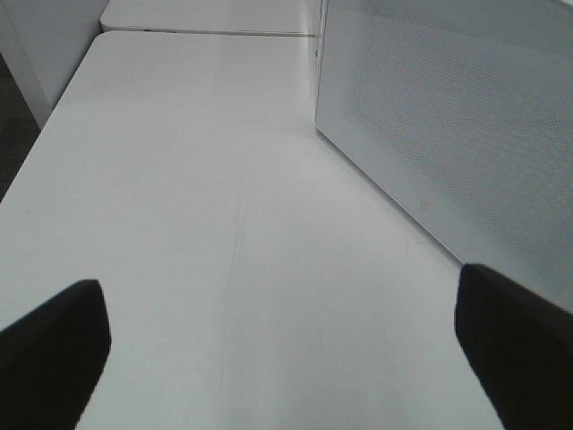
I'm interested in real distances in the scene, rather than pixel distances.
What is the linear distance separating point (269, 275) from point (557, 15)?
0.992 ft

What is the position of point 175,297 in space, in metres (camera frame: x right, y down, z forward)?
(-0.101, 0.095, 0.410)

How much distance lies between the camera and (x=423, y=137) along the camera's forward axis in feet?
1.30

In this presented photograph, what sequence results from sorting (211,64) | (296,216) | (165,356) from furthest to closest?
(211,64), (296,216), (165,356)

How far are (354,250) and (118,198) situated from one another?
263mm

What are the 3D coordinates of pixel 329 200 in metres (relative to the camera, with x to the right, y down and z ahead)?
(0.050, 0.005, 0.491)

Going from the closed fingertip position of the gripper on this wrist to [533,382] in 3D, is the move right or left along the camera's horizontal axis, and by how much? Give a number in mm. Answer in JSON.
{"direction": "right", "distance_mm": 50}

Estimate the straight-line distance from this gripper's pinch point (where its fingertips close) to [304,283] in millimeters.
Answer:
306

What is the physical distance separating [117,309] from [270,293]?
13.9 centimetres

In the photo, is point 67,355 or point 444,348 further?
point 444,348

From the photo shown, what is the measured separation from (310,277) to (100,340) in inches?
12.65

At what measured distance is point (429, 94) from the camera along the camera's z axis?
37.0cm

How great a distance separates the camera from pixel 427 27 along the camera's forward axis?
1.124 ft

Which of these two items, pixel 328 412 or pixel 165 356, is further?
pixel 165 356

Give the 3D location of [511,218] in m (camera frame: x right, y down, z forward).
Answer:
(0.179, 0.018, 0.351)

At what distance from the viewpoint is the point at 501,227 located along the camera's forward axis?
1.195ft

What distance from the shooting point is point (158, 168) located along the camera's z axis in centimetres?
52.0

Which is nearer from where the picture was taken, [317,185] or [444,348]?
[444,348]

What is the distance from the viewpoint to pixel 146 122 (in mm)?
575

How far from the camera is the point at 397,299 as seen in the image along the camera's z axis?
411 millimetres

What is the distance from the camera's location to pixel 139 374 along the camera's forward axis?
0.36m

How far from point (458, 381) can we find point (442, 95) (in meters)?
0.23

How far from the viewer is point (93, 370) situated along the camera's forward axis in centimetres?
11.1

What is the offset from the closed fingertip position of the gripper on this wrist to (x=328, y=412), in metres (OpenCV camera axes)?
(0.034, 0.137, 0.226)

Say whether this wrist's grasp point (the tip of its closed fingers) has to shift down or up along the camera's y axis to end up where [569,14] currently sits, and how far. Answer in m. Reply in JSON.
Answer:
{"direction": "up", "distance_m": 0.134}

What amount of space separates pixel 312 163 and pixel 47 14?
0.39 metres

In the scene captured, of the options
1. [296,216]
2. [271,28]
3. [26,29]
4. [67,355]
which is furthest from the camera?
[271,28]
